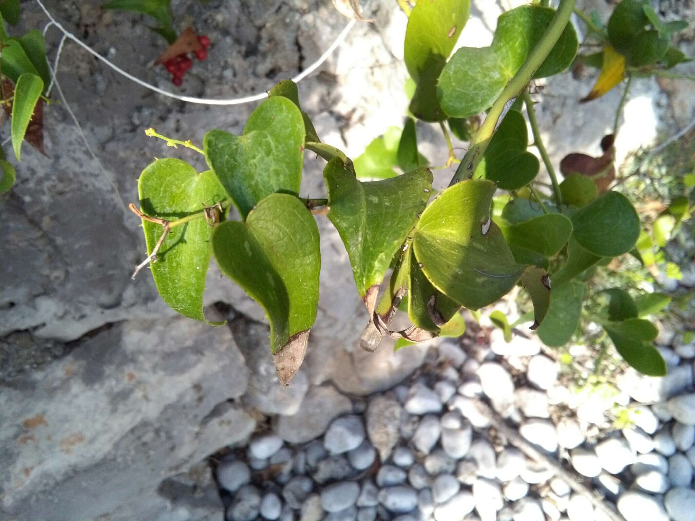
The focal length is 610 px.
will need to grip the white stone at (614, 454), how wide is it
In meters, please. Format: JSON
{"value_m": 0.032}
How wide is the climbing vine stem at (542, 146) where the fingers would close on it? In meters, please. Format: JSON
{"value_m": 0.005}
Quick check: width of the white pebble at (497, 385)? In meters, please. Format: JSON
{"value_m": 0.030}
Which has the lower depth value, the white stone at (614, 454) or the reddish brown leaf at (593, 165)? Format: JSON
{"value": "reddish brown leaf"}
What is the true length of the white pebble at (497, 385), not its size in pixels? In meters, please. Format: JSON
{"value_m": 0.048}
